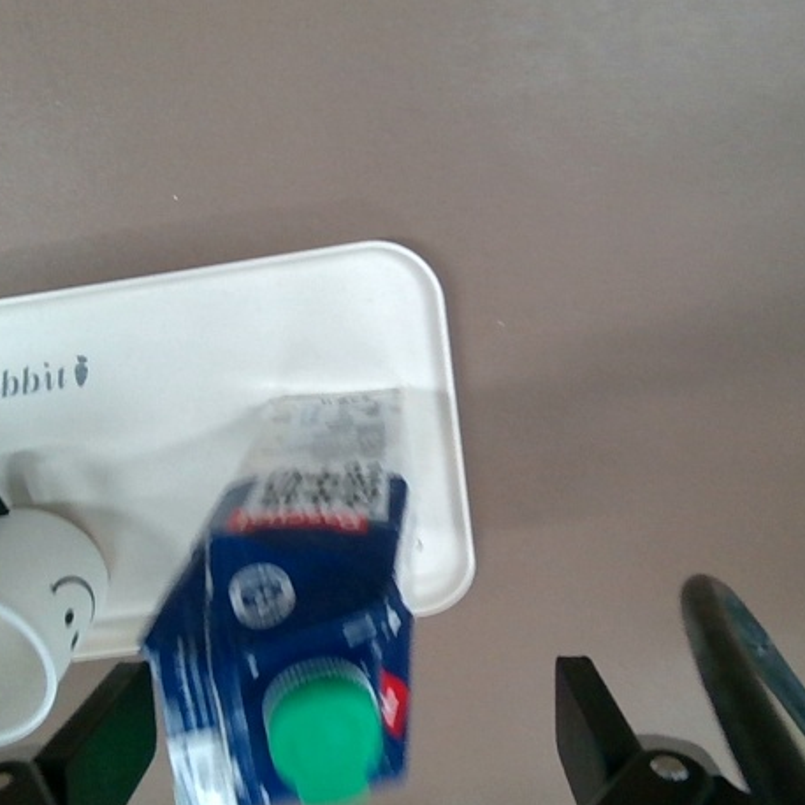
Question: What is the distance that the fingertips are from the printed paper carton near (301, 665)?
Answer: 1.4 cm

